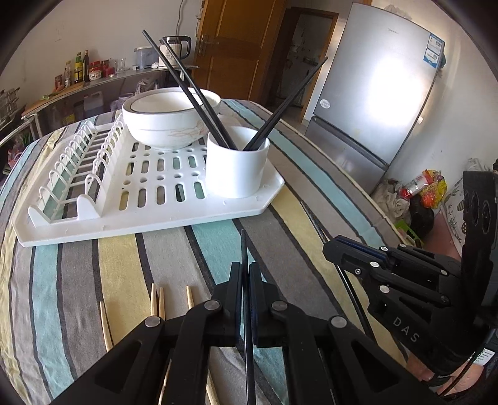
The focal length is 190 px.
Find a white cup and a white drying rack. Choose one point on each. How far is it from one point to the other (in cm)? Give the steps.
White cup: at (237, 165), depth ~ 18.2 cm
White drying rack: at (149, 215), depth ~ 17.7 cm
Offset across the image ~ 10.1 cm
Depth offset = 18.2 - 17.7 = 0.5 cm
Distance = sqrt(offset across the image**2 + depth offset**2) = sqrt(10.1**2 + 0.5**2) = 10.1 cm
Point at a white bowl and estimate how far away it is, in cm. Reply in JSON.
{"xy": [168, 118], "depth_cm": 19.5}
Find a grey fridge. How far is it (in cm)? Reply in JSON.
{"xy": [383, 93], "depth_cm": 54.4}
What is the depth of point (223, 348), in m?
0.123
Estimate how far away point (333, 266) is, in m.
0.196
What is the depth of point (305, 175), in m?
0.303
